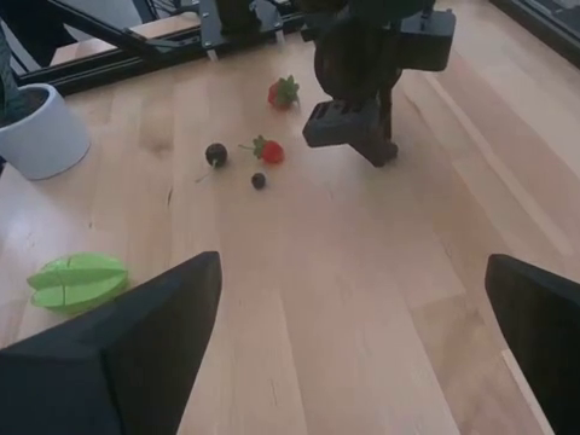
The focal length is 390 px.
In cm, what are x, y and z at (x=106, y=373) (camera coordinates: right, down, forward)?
(-3.0, 2.6, 6.7)

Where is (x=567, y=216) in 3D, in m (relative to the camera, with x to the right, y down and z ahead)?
(0.231, 0.000, 0.311)

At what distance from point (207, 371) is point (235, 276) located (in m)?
0.082

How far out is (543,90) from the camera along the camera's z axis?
41.1 cm

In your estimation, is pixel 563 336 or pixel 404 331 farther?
pixel 404 331

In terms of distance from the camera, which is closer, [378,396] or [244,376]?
[378,396]

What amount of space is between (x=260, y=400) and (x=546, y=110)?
39.2 centimetres

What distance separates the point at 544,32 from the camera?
461mm

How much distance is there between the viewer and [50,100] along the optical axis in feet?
1.524

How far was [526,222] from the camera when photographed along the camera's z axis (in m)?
0.317

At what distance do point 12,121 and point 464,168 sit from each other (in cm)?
49.5

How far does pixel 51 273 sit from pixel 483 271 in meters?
0.349

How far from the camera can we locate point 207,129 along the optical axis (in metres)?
0.495

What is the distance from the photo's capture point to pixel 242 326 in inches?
12.46

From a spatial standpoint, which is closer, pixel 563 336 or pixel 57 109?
pixel 563 336

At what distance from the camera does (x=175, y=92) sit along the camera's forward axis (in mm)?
571

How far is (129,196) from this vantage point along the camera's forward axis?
1.467 ft

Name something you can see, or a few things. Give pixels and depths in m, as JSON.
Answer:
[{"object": "round dark berry", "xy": [216, 154], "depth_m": 0.436}, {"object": "red strawberry", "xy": [283, 90], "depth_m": 0.473}]
